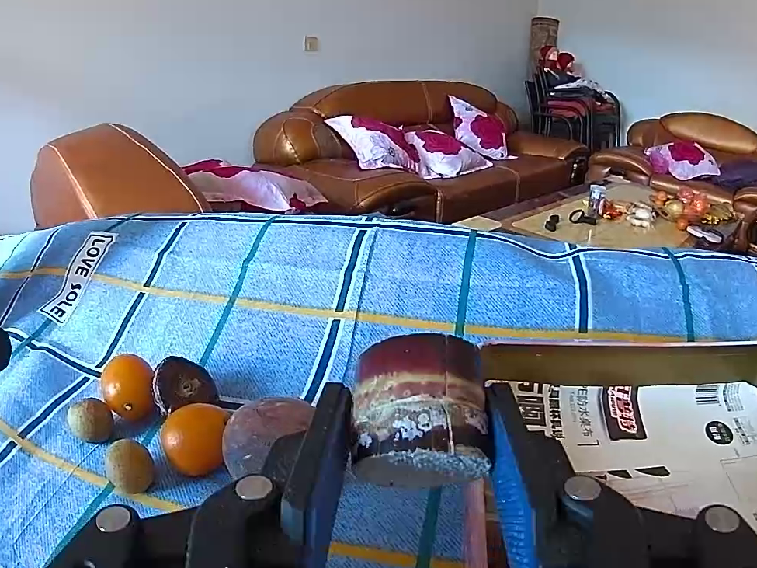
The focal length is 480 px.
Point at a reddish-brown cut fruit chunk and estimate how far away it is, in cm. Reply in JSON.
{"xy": [419, 414], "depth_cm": 10.0}
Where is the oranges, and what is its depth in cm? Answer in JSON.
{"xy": [194, 437], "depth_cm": 19.5}
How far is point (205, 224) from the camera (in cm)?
36.0
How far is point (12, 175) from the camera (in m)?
1.52
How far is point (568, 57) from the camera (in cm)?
363.7
